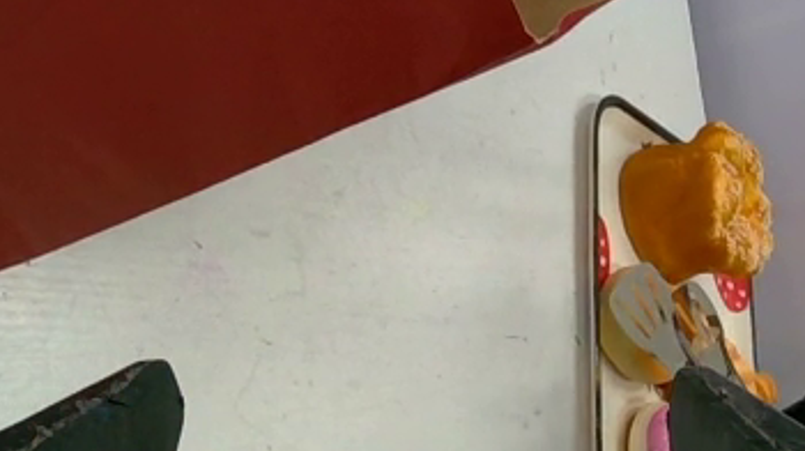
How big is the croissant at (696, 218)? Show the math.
Physical size ≈ 10.2 cm
Endpoints: (687, 142), (703, 272)
Size in pixels = √((703 - 687)² + (272 - 142)²) = 131 px
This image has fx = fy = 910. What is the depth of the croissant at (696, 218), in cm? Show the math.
Distance from the camera = focal length · physical size / size in pixels = 910 · 10.2 / 131 = 70.9 cm
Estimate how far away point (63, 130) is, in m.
0.252
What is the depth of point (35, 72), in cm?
24.4
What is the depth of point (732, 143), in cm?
69.7
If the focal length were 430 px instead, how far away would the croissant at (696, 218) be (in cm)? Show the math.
Distance from the camera = focal length · physical size / size in pixels = 430 · 10.2 / 131 = 33.5 cm
